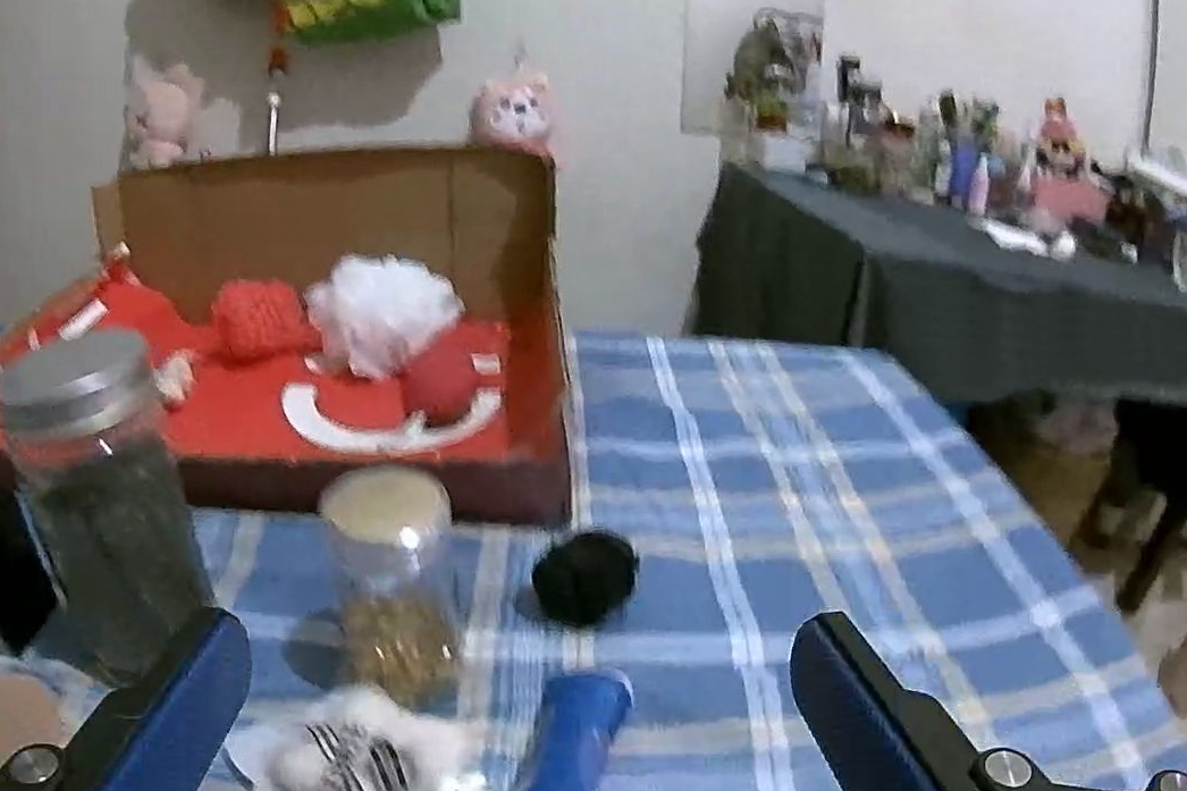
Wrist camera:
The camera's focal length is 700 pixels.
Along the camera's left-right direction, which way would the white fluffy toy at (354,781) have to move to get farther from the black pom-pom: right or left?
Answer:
left
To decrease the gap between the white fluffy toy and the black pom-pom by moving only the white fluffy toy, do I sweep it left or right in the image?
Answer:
right
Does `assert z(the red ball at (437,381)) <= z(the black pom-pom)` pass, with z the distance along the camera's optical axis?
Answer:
no
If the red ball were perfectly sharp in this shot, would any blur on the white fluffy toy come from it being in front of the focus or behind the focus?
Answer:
in front of the focus
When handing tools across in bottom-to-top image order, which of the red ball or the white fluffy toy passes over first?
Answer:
the white fluffy toy
